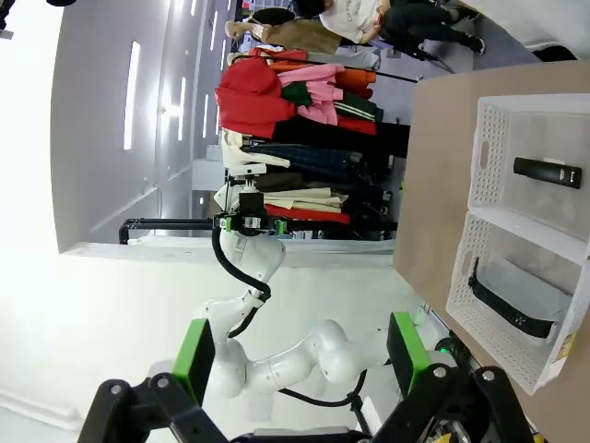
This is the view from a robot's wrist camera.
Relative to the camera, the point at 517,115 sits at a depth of 0.50 meters.
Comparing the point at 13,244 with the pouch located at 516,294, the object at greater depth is the point at 13,244.
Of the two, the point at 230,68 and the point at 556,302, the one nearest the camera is the point at 556,302.
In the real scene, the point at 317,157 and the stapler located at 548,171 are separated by 1.56 meters, point to point.
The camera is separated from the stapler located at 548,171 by 0.40 meters.
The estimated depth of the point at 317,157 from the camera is 1.90 meters.
